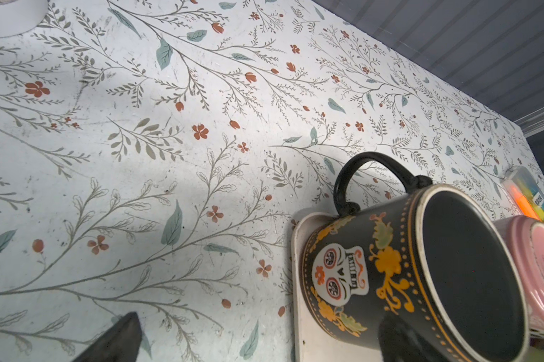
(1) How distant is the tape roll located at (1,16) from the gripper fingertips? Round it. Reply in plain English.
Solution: The tape roll located at (1,16) lies roughly 27 centimetres from the fingertips.
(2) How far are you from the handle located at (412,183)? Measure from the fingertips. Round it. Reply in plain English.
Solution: Distance from the fingertips to the handle located at (412,183): 15 centimetres.
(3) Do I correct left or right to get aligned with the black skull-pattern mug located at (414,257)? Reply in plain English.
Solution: To grasp the black skull-pattern mug located at (414,257), the jaws have to slide right.
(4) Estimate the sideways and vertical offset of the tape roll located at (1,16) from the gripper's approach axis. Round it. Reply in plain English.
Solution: The in-plane displacement from the gripper axis to the tape roll located at (1,16) amounts to 19 centimetres left and 12 centimetres up.
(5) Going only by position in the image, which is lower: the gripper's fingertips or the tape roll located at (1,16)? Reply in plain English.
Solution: In the image, the gripper's fingertips appear lower than the tape roll located at (1,16).
